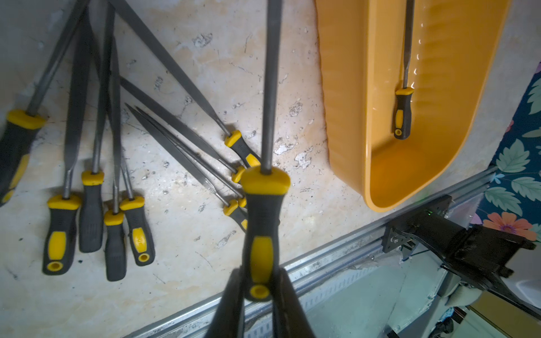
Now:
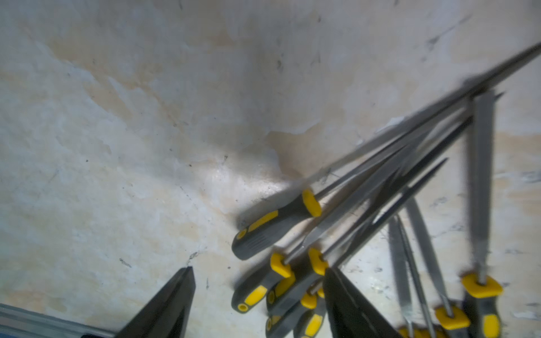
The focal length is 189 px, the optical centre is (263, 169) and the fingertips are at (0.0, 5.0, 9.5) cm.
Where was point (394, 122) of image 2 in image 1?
[58, 18]
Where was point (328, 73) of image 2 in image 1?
out of view
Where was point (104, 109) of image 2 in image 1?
out of view
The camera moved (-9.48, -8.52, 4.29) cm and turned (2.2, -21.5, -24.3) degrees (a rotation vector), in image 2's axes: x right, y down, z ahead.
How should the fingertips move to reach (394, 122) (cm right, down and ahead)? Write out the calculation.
In image 1: (58, 18)
Lens distortion: small
With the camera's turn undone = (58, 18) rotated by (-2.2, 21.5, 24.3) degrees = (228, 16)
Parallax in x = 228 - 394 = -166 px
Pixels from centre = 228 - 263 = -35 px
Depth = (focal length * move right - pixels from centre * move ahead) / parallax = (189 * (-9.48) - (-35) * 4.29) / (-166) = (-1791.72 - (-150.15)) / (-166) = -1641.57 / (-166) = 9.9 cm
Right of the camera: about 6.9 cm
Down from the camera: about -2.3 cm
Offset = (right, down, depth) - fingertips = (6.9, -2.3, 9.9) - (0.0, 5.0, 9.5) = (6.9, -7.3, 0.4) cm
Between the fingers? no
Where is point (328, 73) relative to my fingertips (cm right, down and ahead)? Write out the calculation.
In image 1: out of view, so can't triangulate
Depth: about 9.1 cm
Right of the camera: about 3.2 cm
Down from the camera: about -4.3 cm
Offset = (right, down, depth) - fingertips = (3.2, -4.3, 9.1) - (0.0, 5.0, 9.5) = (3.2, -9.3, -0.4) cm
Between the fingers? no
